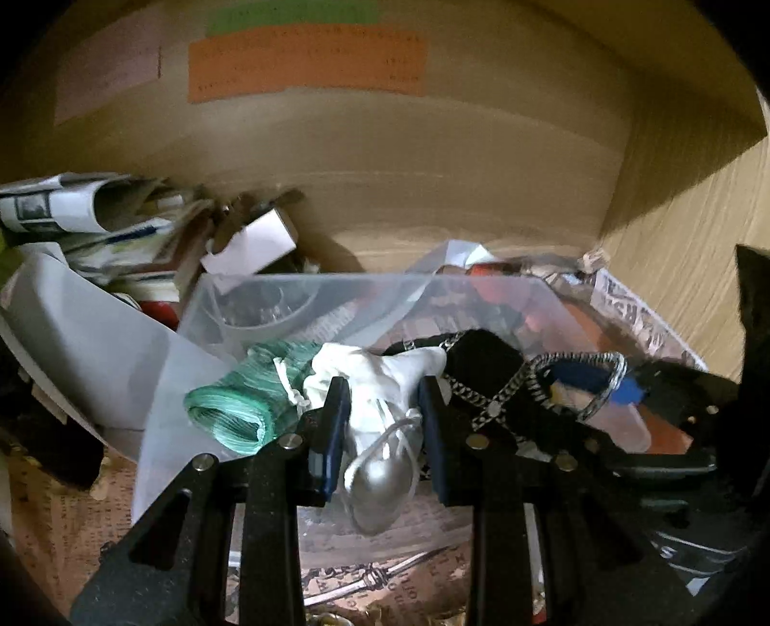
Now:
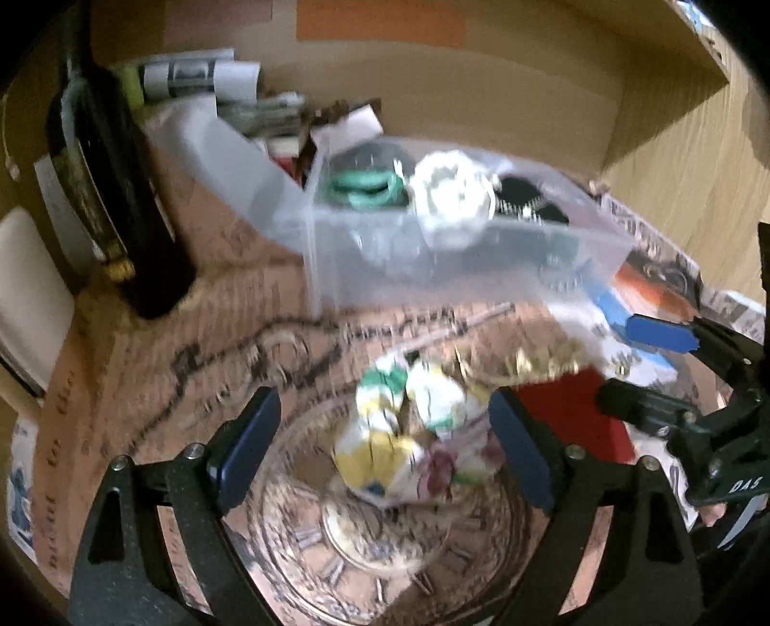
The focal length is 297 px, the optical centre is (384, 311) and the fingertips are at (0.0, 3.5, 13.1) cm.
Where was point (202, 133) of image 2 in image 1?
[55, 292]
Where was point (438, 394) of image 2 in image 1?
out of view
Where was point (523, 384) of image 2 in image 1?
out of view
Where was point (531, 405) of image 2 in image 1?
out of view
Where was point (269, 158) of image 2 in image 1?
[142, 312]
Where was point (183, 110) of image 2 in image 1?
[33, 264]
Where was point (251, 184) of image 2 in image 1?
[125, 355]
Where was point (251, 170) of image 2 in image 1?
[122, 336]
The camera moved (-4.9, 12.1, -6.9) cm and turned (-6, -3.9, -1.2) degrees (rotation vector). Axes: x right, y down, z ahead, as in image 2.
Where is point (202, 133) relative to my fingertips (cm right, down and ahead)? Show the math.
Match in image 1: (55, 292)
Lens distortion: too large to triangulate
Estimated depth ≈ 17.6 cm
Right of the camera ≈ -14.9 cm
Down from the camera ≈ -14.6 cm
Offset = (right, down, depth) − fingertips = (-14.9, -14.6, 17.6) − (0.0, 3.5, 13.1) = (-14.9, -18.1, 4.5) cm
Is that point where the fingertips would close? no
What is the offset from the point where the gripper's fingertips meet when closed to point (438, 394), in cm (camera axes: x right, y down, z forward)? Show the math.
Match in image 1: out of view, so can't triangulate
Estimated depth ≈ 14.2 cm
Right of the camera ≈ 2.7 cm
Down from the camera ≈ 4.1 cm
Offset = (right, down, depth) − fingertips = (2.7, 4.1, 14.2) − (0.0, 3.5, 13.1) = (2.7, 0.6, 1.1) cm
Is that point where the fingertips would close? maybe
